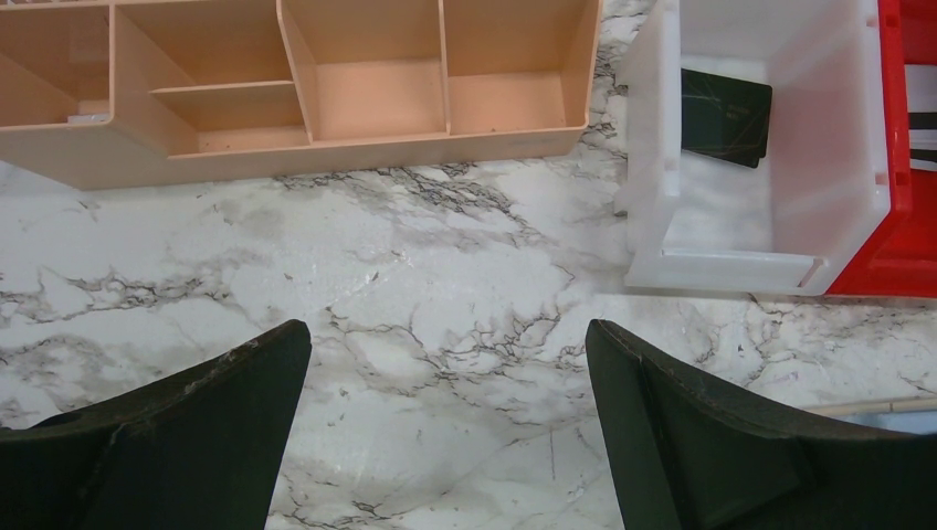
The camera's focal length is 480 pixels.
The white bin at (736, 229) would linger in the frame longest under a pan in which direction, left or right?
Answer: Right.
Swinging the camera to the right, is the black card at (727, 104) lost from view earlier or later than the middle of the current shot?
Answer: Later.
